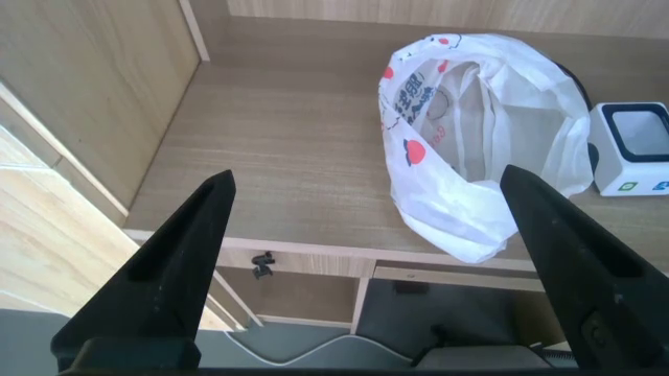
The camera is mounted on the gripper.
> Compute the depth of the bag seen at <471, 136> in camera coordinates. [inches]
approximately 19.6 inches
> Compute the depth of the spot at <200, 41> in camera coordinates. [inches]
approximately 21.8 inches
> Compute the depth of the spot at <176, 280> in camera coordinates. [inches]
approximately 3.3 inches
> Compute the depth of the spot at <27, 325> in camera coordinates. [inches]
approximately 42.0 inches
> Compute the depth of the spot at <264, 117> in camera coordinates. [inches]
approximately 20.3 inches
